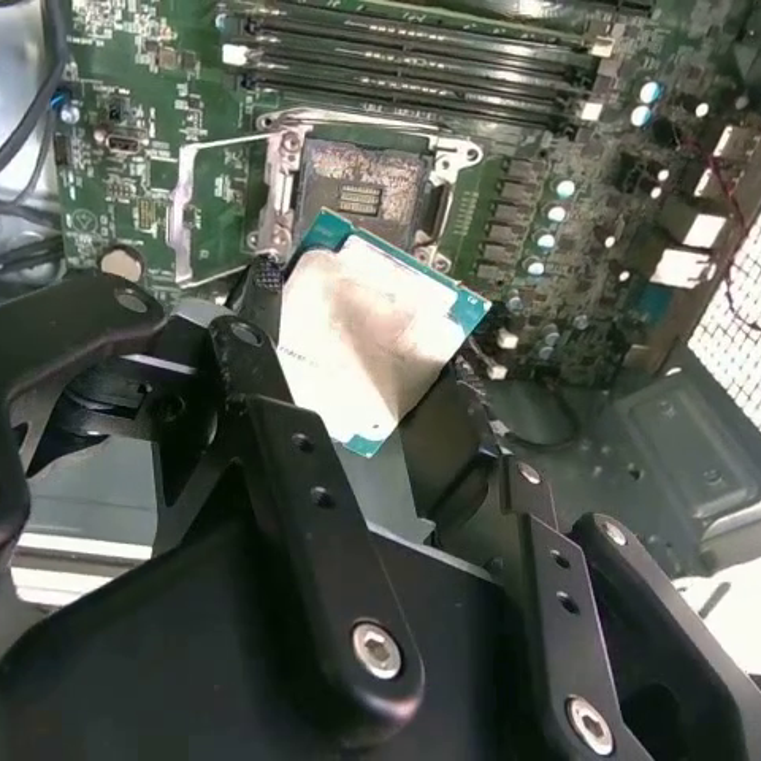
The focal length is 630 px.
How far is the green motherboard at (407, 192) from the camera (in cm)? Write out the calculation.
Real size ~ 28.9 cm
Endpoints: (61, 192), (673, 192)
Size in pixels = 673 - 61 = 612 px
Depth = focal length * real size / size in pixels = 630 * 28.9 / 612 = 29.8 cm
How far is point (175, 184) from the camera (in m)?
0.296
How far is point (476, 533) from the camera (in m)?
0.108
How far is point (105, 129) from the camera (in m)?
0.274
